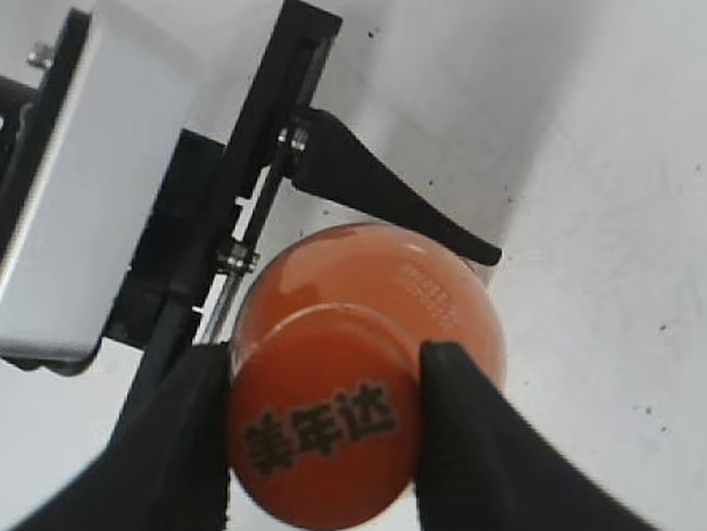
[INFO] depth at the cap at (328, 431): 10.9 centimeters
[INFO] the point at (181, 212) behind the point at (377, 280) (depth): 4.9 centimeters
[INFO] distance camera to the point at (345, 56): 34.0 centimeters
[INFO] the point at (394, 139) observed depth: 34.1 centimeters
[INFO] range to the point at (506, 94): 33.2 centimeters
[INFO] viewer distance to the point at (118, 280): 16.6 centimeters
